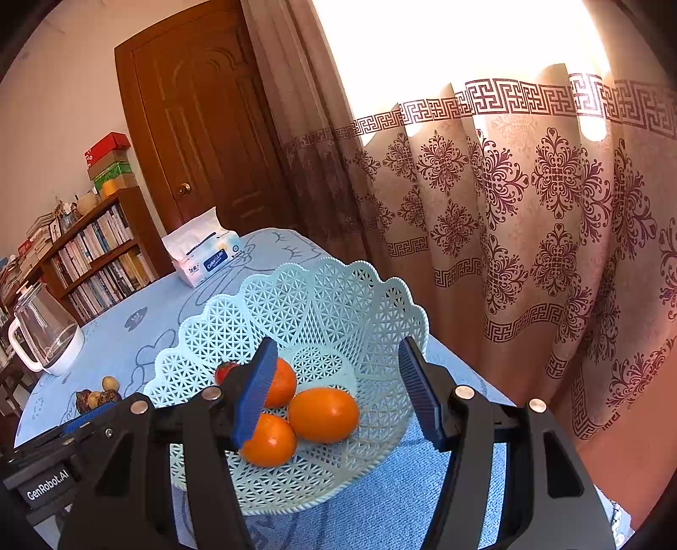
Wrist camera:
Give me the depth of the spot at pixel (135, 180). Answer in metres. Its depth is about 1.044 m.
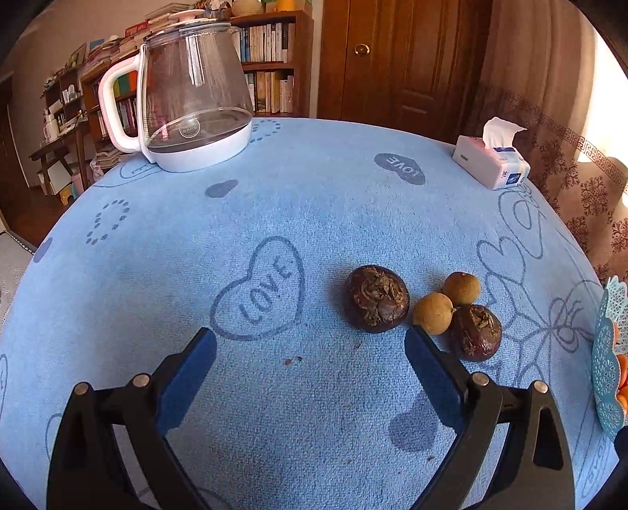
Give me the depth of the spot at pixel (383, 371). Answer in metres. Its depth is about 0.123 m.
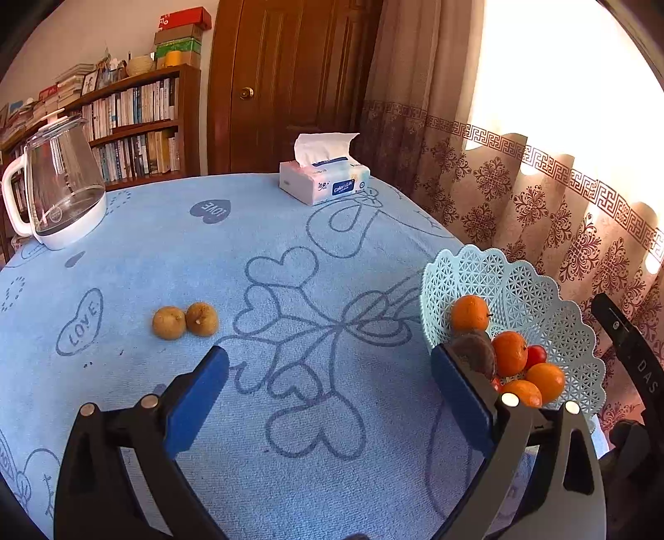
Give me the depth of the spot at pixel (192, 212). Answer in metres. Its depth is about 0.319 m.
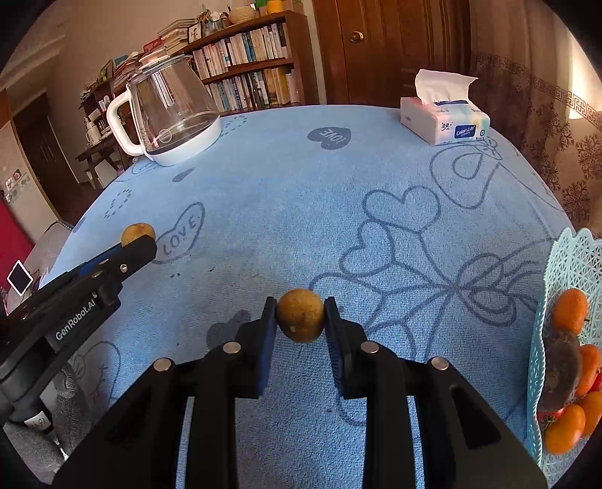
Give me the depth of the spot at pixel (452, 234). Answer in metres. Its depth is about 0.163 m.
